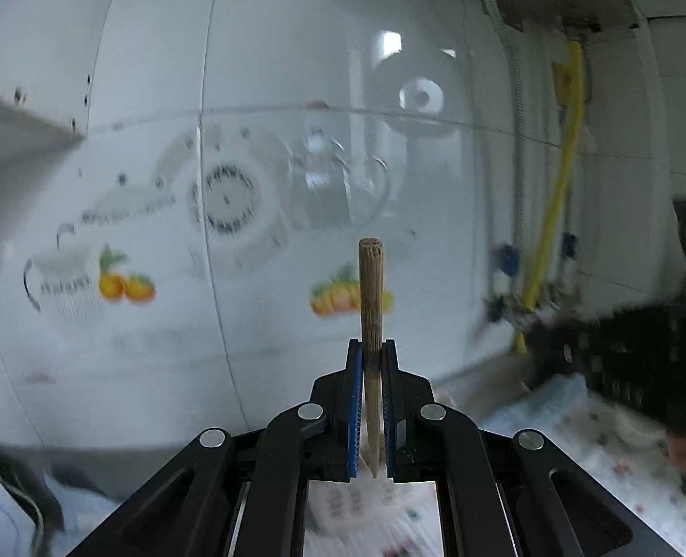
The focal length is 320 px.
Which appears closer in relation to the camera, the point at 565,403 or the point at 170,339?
the point at 170,339

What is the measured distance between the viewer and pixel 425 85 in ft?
1.05

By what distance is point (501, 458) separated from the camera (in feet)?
0.21

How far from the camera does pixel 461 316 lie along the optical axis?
0.43 meters

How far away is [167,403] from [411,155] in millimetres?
398

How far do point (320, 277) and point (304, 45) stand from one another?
0.820 ft

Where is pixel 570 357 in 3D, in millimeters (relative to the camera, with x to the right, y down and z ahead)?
(138, 51, 154)

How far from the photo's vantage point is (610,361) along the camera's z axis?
12.1 cm

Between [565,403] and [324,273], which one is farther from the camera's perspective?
[565,403]

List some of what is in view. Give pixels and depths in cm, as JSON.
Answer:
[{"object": "pale wooden chopstick", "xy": [371, 291], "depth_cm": 10.9}, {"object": "white tiled wall", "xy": [318, 64], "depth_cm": 27.3}]

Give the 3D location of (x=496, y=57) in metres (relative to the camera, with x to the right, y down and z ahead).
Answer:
(0.217, -0.325, 0.343)

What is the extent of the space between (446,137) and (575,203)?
1.118ft

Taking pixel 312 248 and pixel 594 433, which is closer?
pixel 312 248

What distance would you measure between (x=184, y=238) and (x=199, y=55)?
0.593 feet

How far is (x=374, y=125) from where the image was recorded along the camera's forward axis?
0.31 m

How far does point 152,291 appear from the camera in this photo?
0.27 meters

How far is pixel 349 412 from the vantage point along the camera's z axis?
82 mm

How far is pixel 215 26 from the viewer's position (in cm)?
22.3
